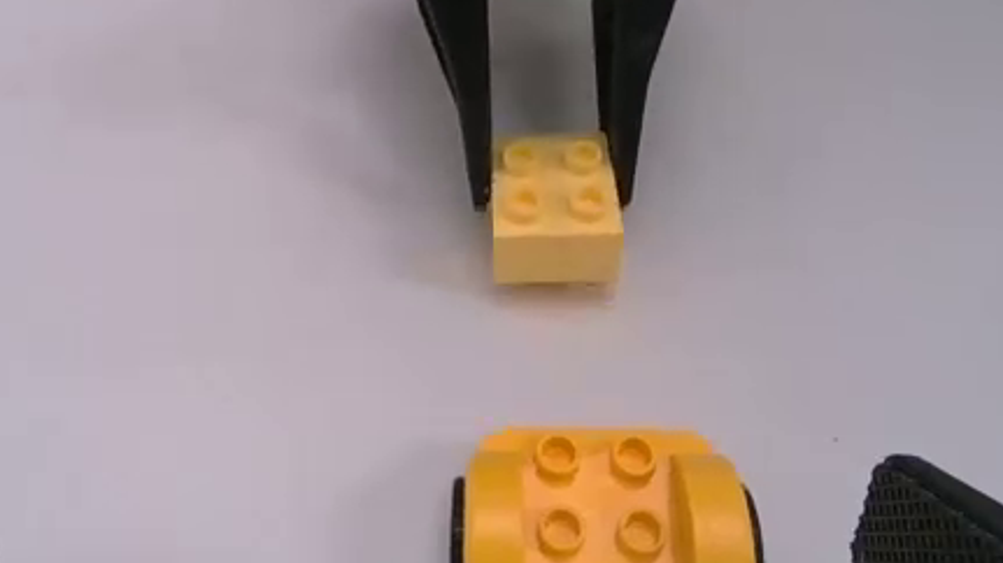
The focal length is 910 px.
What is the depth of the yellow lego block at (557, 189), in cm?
24.6
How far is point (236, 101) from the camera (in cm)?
30.4
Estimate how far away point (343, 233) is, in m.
0.265
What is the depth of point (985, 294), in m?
0.239
